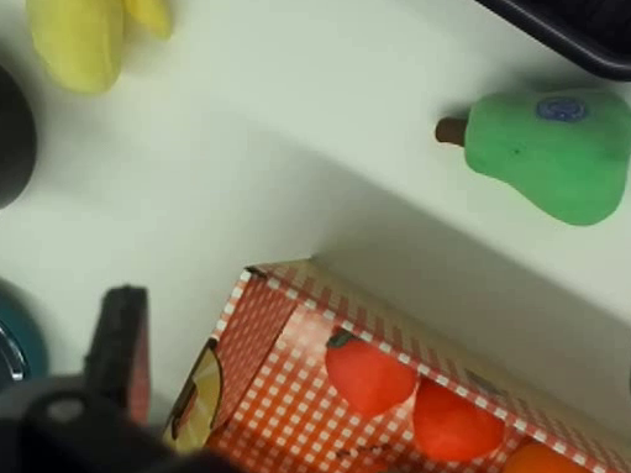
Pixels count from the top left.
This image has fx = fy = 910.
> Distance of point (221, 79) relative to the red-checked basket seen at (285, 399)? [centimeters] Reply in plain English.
It comes to 20.6 cm.
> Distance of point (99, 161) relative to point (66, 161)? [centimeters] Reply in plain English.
It comes to 2.3 cm.
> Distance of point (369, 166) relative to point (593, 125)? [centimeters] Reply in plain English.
It comes to 12.9 cm.
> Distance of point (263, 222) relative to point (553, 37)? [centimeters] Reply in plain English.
It comes to 19.6 cm.
